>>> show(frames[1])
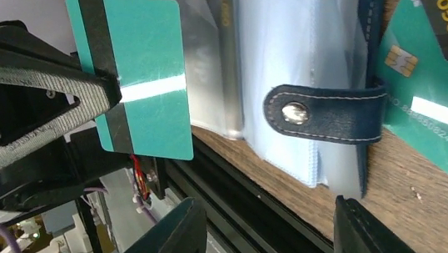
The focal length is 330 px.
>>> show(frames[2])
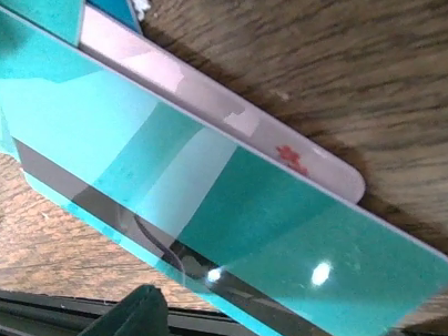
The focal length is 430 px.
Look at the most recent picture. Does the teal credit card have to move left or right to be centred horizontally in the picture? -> left
